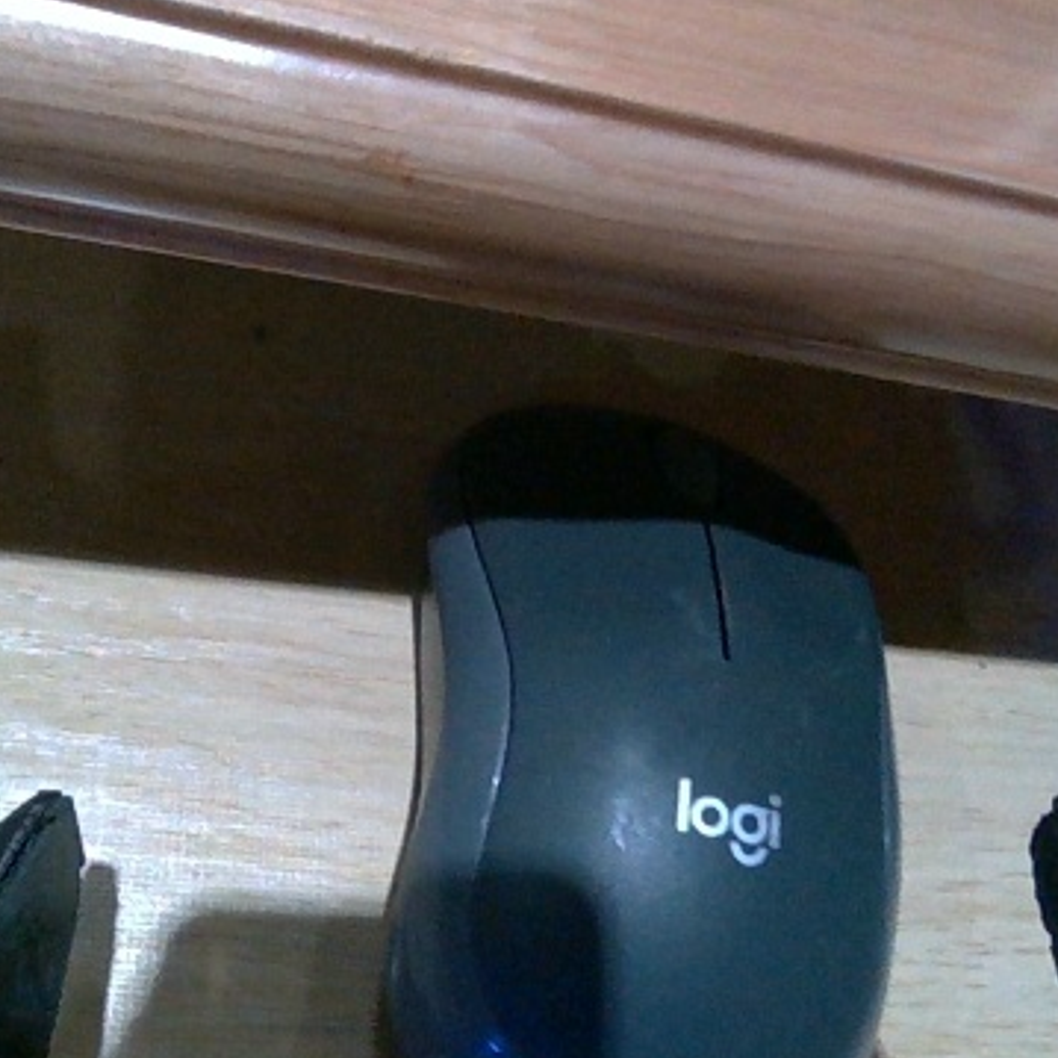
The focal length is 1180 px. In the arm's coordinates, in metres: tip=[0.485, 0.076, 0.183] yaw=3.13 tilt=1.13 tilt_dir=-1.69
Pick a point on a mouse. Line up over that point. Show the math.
Mouse: at (643, 832)
Going straight down, the gripper lands at: (494, 894)
Error right in the picture ≈ 0.014 m
Error up in the picture ≈ 0.006 m
Picture right, in the arm's axes = (cos(yaw), sin(yaw)) = (cos(3.13), sin(3.13)) = (-1.000, 0.012)
Picture up, in the arm's axes = (-sin(yaw), cos(yaw)) = (-0.012, -1.000)
Move = error right * picture right + error up * picture up = 0.014 * (-1.000, 0.012) + 0.006 * (-0.012, -1.000) = (-0.014, -0.006) m
Goal = tip + move = (0.485, 0.076) + (-0.014, -0.006) = (0.471, 0.070) m
Distance to move = sqrt((-0.014)^2 + (-0.006)^2) = 0.015 m
Lined up before the move (within 0.02 m)? 0.015 < 0.02, so yes
